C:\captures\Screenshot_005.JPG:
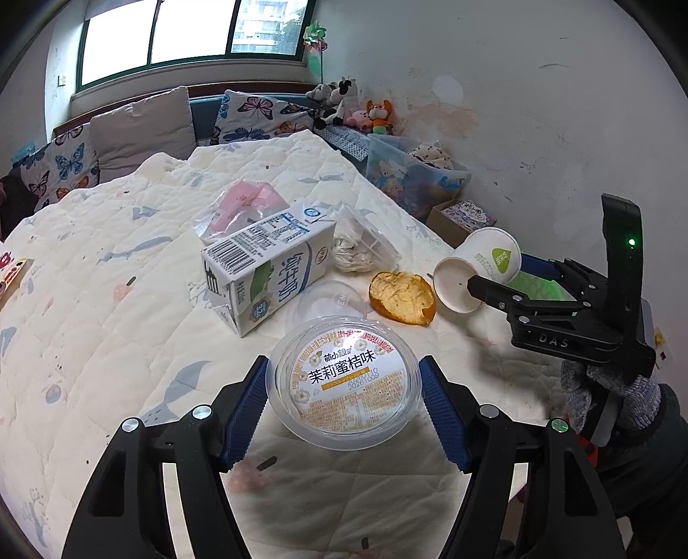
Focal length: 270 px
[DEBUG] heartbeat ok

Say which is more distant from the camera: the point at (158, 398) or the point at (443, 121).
The point at (443, 121) sits farther back.
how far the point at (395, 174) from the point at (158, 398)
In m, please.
About 1.116 m apart.
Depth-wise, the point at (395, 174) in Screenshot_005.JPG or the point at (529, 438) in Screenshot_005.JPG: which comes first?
The point at (529, 438) in Screenshot_005.JPG, it seems.
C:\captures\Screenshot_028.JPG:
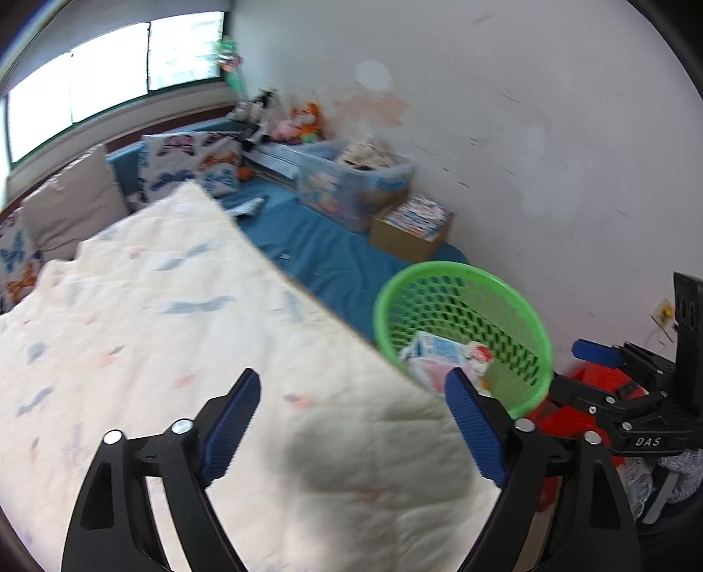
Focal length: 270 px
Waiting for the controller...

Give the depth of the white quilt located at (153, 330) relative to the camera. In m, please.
The depth is 0.236 m.
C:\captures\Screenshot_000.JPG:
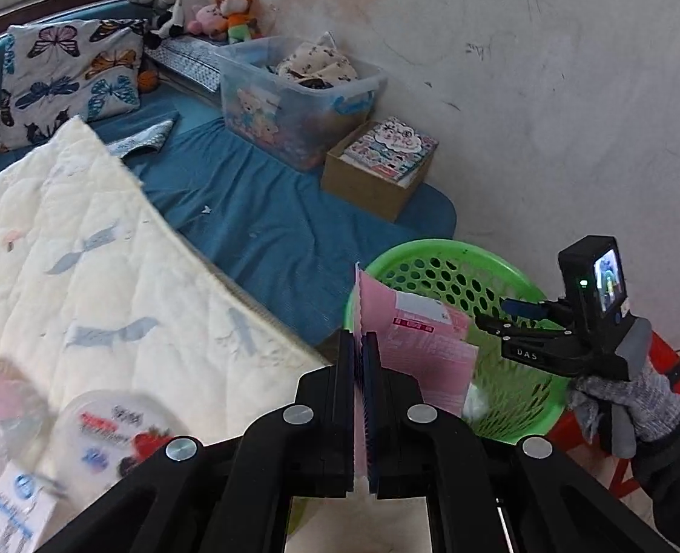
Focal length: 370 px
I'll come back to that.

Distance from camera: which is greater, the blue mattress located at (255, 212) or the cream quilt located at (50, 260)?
It would be the blue mattress.
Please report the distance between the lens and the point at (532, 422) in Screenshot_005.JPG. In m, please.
It's roughly 0.180 m from the lens.
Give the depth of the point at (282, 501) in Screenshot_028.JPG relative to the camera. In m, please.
Its depth is about 0.148 m.
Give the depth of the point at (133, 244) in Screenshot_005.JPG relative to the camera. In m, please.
Depth: 0.237 m.
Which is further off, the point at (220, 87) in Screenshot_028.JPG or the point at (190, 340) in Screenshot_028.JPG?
The point at (220, 87) in Screenshot_028.JPG.
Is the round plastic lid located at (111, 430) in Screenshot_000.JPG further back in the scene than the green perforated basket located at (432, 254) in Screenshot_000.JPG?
No.
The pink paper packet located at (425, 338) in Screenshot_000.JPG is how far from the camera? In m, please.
Roughly 0.152 m.
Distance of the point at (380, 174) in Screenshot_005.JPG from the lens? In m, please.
That's 1.101 m.
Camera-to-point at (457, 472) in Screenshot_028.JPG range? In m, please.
Roughly 0.171 m.
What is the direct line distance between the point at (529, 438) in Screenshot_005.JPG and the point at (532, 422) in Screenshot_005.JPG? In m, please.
About 0.189 m apart.
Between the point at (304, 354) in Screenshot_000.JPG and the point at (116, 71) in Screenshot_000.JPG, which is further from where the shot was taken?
The point at (116, 71) in Screenshot_000.JPG, by depth.
